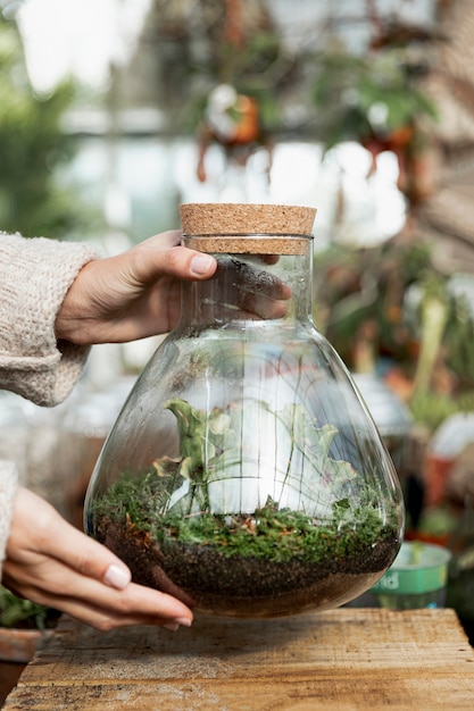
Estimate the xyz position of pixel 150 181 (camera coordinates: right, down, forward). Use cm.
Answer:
(-48, -98, 524)

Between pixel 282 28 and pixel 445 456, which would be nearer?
pixel 445 456

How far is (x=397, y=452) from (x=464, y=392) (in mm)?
1017

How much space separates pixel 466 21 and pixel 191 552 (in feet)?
9.50

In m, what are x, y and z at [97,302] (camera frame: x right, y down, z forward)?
(-0.15, -0.06, 1.02)

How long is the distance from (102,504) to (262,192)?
351 centimetres

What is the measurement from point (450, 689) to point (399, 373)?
6.88ft

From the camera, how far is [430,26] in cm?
329

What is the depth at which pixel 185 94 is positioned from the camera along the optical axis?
5.07m

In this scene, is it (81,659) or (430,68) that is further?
(430,68)

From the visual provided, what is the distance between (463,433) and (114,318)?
134 centimetres

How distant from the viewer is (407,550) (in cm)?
121

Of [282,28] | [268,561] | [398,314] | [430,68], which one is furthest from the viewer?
[282,28]

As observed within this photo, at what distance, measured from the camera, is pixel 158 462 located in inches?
34.1

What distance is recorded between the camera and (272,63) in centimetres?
365

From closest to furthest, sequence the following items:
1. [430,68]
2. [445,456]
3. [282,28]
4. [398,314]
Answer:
[445,456]
[398,314]
[430,68]
[282,28]

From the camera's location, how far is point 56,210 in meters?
4.29

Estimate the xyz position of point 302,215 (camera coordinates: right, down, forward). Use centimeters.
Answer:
(6, -14, 91)

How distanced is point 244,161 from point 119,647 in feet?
7.74

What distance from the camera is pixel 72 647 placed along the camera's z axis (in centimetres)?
96

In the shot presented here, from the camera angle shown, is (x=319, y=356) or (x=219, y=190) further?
(x=219, y=190)

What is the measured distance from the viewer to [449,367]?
245 cm

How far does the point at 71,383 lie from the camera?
1.08 metres
